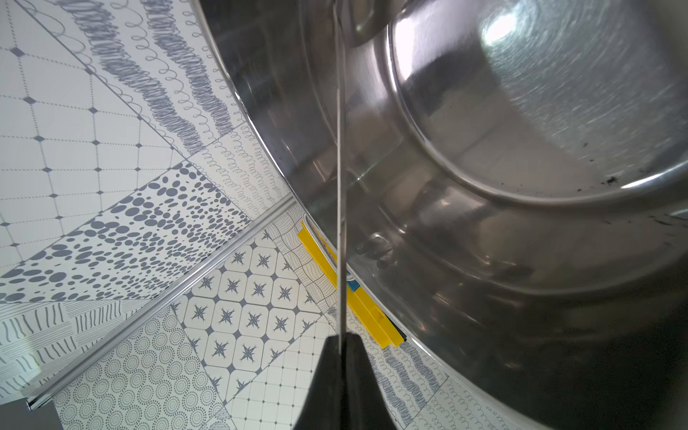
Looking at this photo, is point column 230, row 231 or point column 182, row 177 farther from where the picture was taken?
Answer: point column 230, row 231
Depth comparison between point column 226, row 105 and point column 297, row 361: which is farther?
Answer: point column 297, row 361
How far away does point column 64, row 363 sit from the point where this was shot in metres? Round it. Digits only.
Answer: 0.62
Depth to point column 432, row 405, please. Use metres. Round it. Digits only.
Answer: 0.68
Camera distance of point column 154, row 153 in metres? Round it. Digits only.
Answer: 0.36
